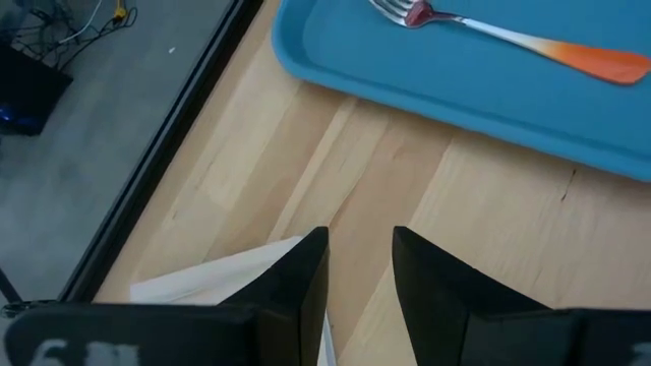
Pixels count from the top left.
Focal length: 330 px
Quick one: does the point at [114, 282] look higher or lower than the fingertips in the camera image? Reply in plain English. In the camera image, the point at [114, 282] appears lower than the fingertips.
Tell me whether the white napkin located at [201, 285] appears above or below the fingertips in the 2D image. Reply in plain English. The white napkin located at [201, 285] appears below the fingertips in the 2D image.
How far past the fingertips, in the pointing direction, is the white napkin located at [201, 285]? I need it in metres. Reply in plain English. Along the gripper's pointing direction, the white napkin located at [201, 285] lies ahead of the fingertips by 0.127 metres.
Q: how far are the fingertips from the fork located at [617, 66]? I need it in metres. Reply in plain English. The distance from the fingertips to the fork located at [617, 66] is 0.211 metres.
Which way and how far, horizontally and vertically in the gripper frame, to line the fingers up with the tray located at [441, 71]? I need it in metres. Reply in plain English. The in-plane displacement from the gripper axis to the tray located at [441, 71] amounts to 0.075 metres to the right and 0.052 metres up.
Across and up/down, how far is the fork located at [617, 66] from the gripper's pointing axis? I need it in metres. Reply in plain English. To center the fork located at [617, 66] on the tool axis, the gripper moves 0.166 metres to the right and 0.056 metres up.
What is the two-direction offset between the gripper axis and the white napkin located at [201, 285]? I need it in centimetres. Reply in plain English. The sideways and vertical offset from the gripper's axis to the white napkin located at [201, 285] is 11.4 centimetres to the left and 11.2 centimetres down.
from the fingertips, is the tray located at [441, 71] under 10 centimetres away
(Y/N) N.
